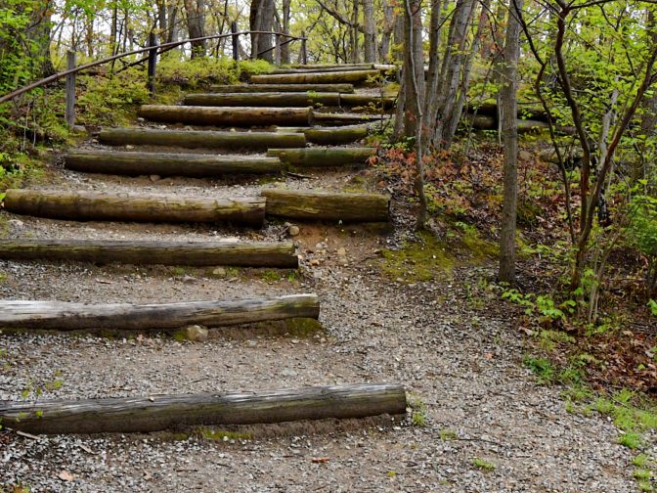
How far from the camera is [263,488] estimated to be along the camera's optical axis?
345cm

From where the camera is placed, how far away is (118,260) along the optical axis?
5726 millimetres

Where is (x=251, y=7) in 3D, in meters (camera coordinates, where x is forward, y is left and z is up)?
(14.94, 1.86, 5.74)

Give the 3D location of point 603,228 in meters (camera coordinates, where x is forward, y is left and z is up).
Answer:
(6.05, -2.42, 0.17)

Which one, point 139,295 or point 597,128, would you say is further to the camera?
point 597,128

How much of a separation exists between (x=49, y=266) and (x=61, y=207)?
1243 millimetres

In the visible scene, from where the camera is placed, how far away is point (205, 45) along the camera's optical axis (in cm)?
1811

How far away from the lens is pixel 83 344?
4393 mm

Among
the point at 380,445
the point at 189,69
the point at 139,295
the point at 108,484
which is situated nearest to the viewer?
the point at 108,484

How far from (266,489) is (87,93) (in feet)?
26.3

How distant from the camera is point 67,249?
18.2 feet

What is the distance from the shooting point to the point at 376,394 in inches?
169

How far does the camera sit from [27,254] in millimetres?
5441

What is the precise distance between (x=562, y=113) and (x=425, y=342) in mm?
3579

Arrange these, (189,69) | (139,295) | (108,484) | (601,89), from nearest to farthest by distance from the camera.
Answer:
(108,484) < (139,295) < (601,89) < (189,69)

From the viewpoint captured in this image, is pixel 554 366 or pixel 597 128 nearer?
pixel 554 366

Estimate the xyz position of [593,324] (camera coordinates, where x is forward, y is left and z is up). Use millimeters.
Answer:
(5865, -2263, -670)

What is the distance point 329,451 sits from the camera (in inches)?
154

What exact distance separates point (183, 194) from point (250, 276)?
1.80 m

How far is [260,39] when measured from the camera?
52.9 ft

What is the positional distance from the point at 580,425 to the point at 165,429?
2847 mm

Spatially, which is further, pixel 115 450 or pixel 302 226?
pixel 302 226

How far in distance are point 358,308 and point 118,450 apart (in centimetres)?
295
